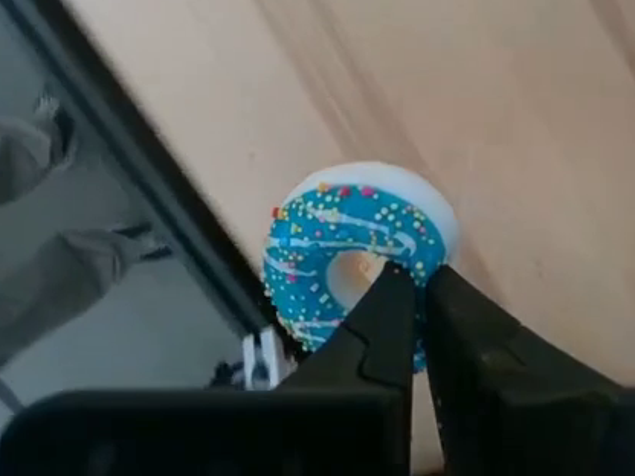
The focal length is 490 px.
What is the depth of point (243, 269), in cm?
23.3
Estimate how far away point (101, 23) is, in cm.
20.2
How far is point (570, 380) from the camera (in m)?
0.056
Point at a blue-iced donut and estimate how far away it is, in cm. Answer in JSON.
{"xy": [365, 208], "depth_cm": 9.6}
